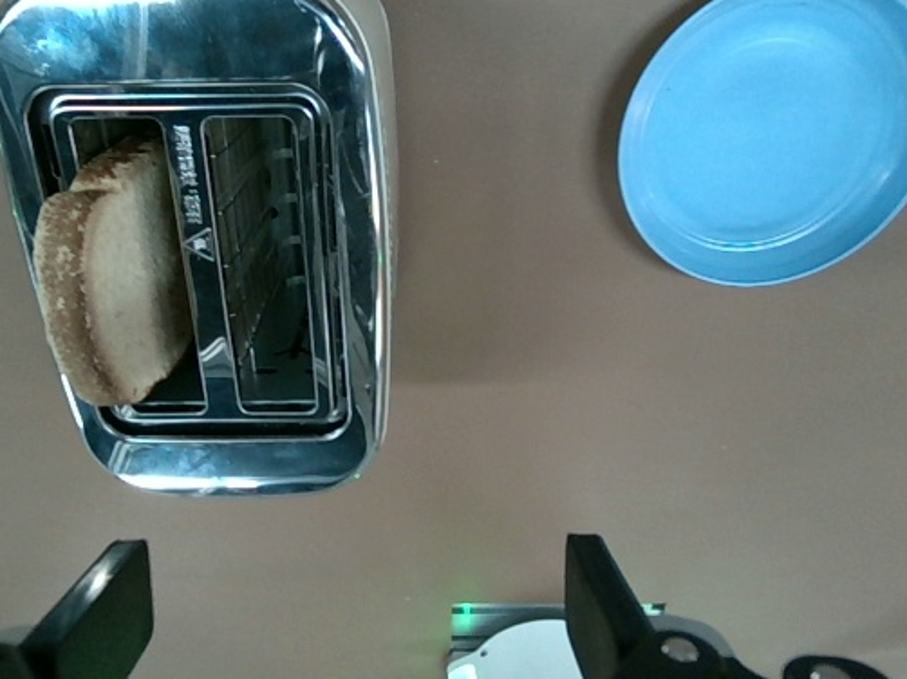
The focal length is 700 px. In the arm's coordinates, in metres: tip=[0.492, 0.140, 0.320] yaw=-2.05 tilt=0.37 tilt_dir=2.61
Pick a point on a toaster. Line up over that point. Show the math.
Toaster: at (246, 60)
Going straight down, the gripper lands at: (389, 266)
Error right in the picture ≈ -0.050 m
Error up in the picture ≈ 0.090 m
Picture right, in the arm's axes = (cos(yaw), sin(yaw)) = (cos(-2.05), sin(-2.05)) = (-0.461, -0.887)
Picture up, in the arm's axes = (-sin(yaw), cos(yaw)) = (0.887, -0.461)
Move = error right * picture right + error up * picture up = -0.050 * (-0.461, -0.887) + 0.090 * (0.887, -0.461) = (0.103, 0.003) m
Goal = tip + move = (0.492, 0.140) + (0.103, 0.003) = (0.595, 0.143) m
Distance to move = sqrt(0.103^2 + 0.003^2) = 0.103 m
Lined up before the move (within 0.02 m)? 0.103 >= 0.02, so no
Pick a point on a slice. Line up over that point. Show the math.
Slice: at (109, 269)
Going straight down, the gripper lands at: (389, 266)
Error right in the picture ≈ -0.105 m
Error up in the picture ≈ 0.018 m
Picture right, in the arm's axes = (cos(yaw), sin(yaw)) = (cos(-2.05), sin(-2.05)) = (-0.461, -0.887)
Picture up, in the arm's axes = (-sin(yaw), cos(yaw)) = (0.887, -0.461)
Move = error right * picture right + error up * picture up = -0.105 * (-0.461, -0.887) + 0.018 * (0.887, -0.461) = (0.064, 0.085) m
Goal = tip + move = (0.492, 0.140) + (0.064, 0.085) = (0.556, 0.225) m
Distance to move = sqrt(0.064^2 + 0.085^2) = 0.106 m
Lined up before the move (within 0.02 m)? 0.106 >= 0.02, so no
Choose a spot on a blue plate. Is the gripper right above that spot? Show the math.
Blue plate: at (785, 123)
Going straight down, the gripper lands at: (389, 266)
Error right in the picture ≈ 0.247 m
Error up in the picture ≈ 0.020 m
Picture right, in the arm's axes = (cos(yaw), sin(yaw)) = (cos(-2.05), sin(-2.05)) = (-0.461, -0.887)
Picture up, in the arm's axes = (-sin(yaw), cos(yaw)) = (0.887, -0.461)
Move = error right * picture right + error up * picture up = 0.247 * (-0.461, -0.887) + 0.020 * (0.887, -0.461) = (-0.096, -0.228) m
Goal = tip + move = (0.492, 0.140) + (-0.096, -0.228) = (0.396, -0.088) m
Distance to move = sqrt((-0.096)^2 + (-0.228)^2) = 0.247 m
Lined up (within 0.02 m)? 0.247 >= 0.02, so no
